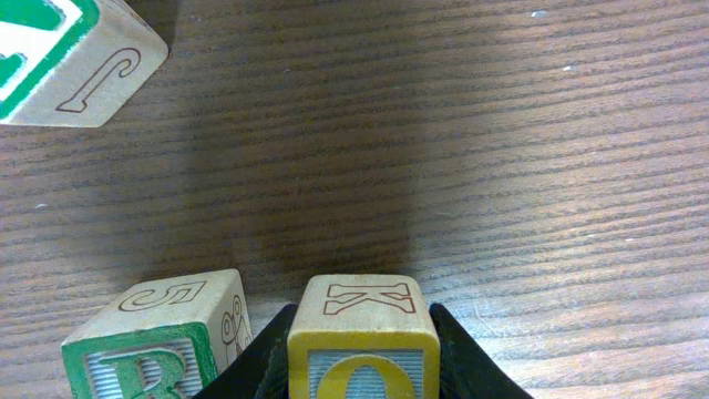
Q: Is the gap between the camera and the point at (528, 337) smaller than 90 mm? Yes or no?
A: No.
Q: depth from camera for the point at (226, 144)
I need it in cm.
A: 9.8 cm.
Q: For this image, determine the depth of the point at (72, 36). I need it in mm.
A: Estimated at 63 mm.
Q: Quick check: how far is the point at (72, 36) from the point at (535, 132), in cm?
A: About 11.2 cm apart.
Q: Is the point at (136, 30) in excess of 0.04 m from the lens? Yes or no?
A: Yes.
